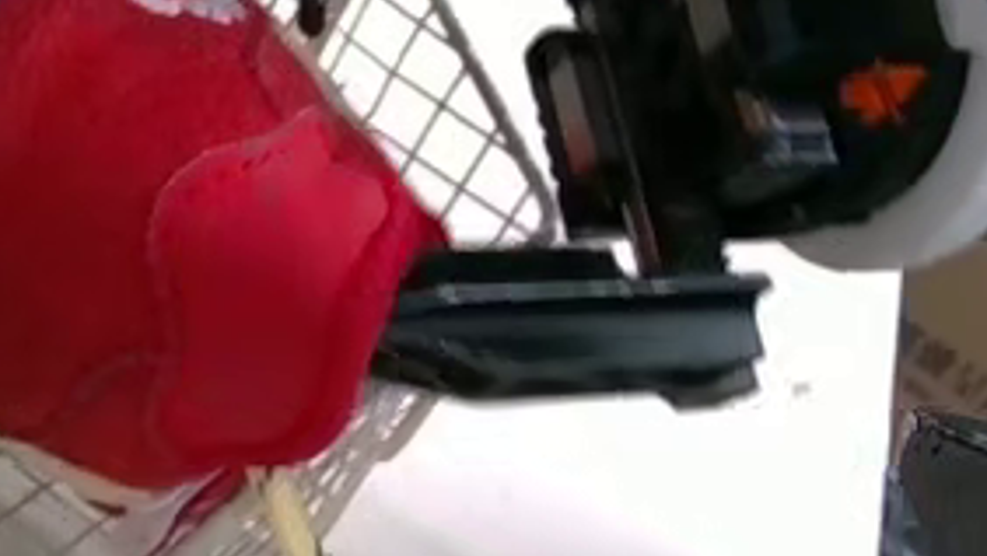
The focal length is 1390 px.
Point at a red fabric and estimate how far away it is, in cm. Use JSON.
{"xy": [152, 250], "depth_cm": 14.4}
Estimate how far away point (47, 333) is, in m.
0.15
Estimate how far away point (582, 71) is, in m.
0.21
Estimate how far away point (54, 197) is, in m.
0.15
